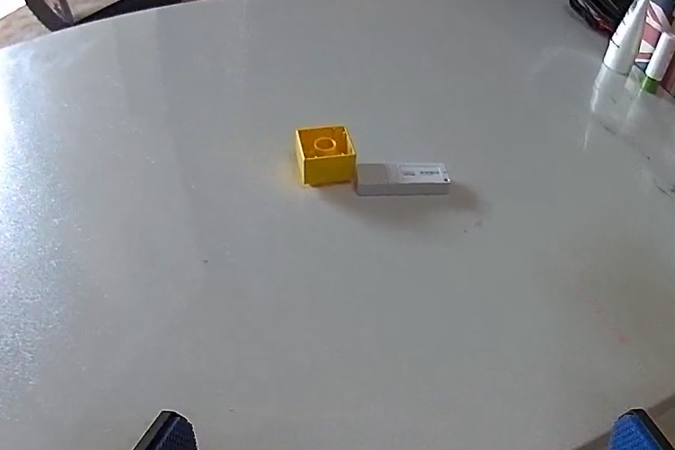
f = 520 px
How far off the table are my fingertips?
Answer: 0.089 m
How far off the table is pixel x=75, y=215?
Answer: 0.000 m
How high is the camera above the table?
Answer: 0.212 m
